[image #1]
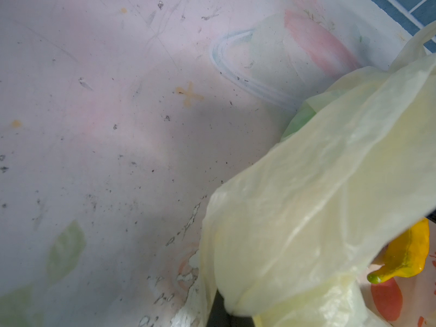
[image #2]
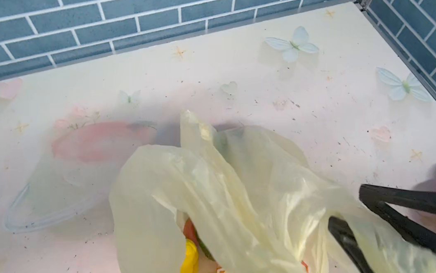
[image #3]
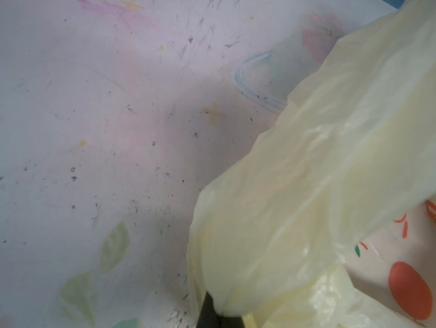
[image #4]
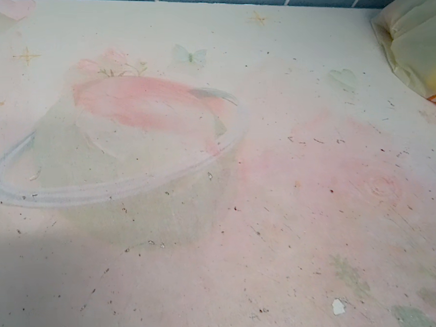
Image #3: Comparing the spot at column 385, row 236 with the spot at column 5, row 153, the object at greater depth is the spot at column 385, row 236.
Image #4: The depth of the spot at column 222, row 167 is 13.2 inches.
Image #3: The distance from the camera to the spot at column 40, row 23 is 6.6 inches.
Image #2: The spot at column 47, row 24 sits 21.0 inches from the camera.
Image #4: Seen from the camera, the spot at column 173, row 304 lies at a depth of 9.6 inches.
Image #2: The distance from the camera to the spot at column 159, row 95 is 21.2 inches.
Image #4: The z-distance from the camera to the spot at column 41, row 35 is 13.8 inches.
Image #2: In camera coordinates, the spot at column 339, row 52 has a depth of 25.0 inches.
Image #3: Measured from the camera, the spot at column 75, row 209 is 5.1 inches away.
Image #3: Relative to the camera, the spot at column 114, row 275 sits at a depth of 4.9 inches.
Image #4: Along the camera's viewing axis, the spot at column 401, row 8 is 22.9 inches out.
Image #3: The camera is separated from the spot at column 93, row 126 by 6.0 inches.
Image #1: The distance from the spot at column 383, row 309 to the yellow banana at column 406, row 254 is 2.2 inches.
